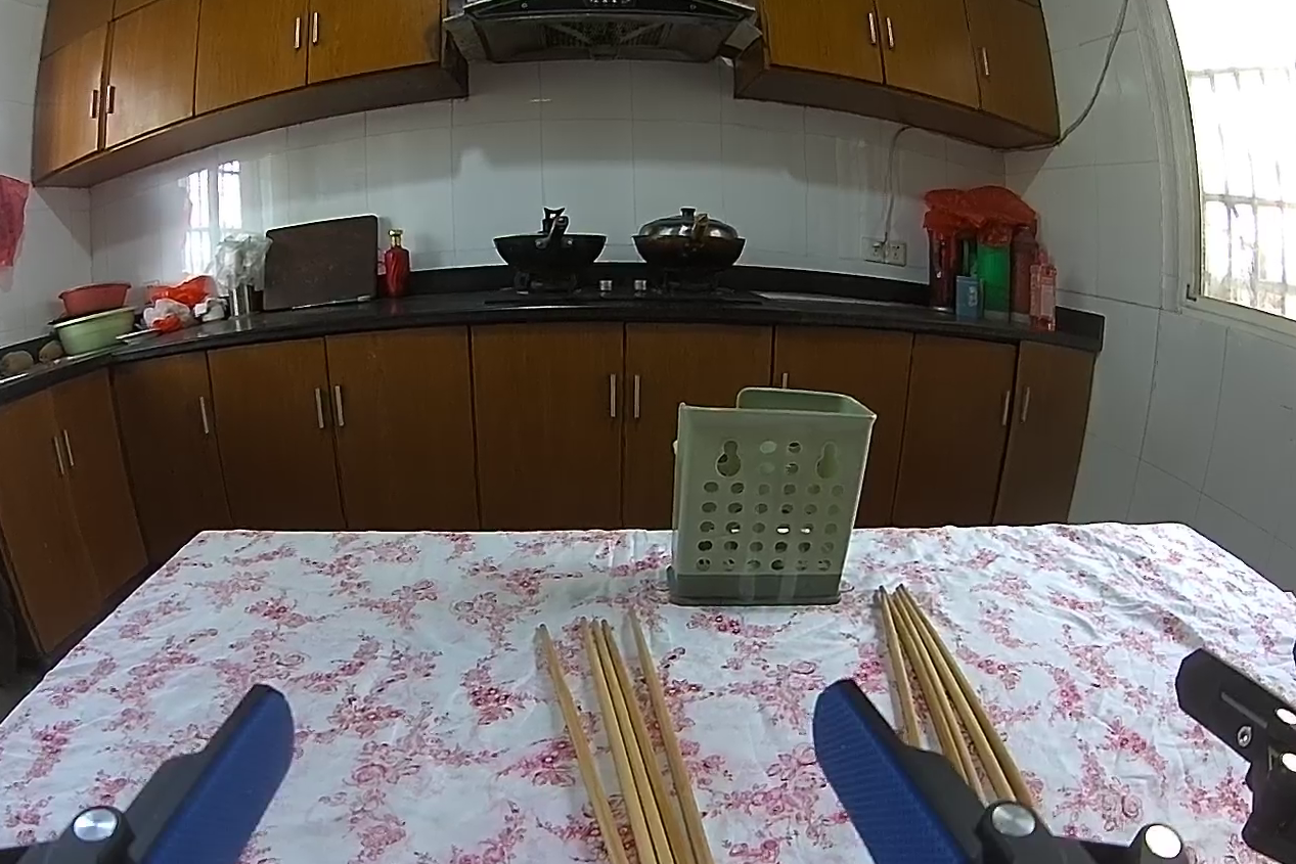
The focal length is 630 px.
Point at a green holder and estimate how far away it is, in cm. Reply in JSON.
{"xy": [770, 495], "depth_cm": 37.3}
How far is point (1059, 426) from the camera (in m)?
1.39
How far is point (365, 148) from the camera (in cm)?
167.0
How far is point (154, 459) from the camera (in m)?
1.51
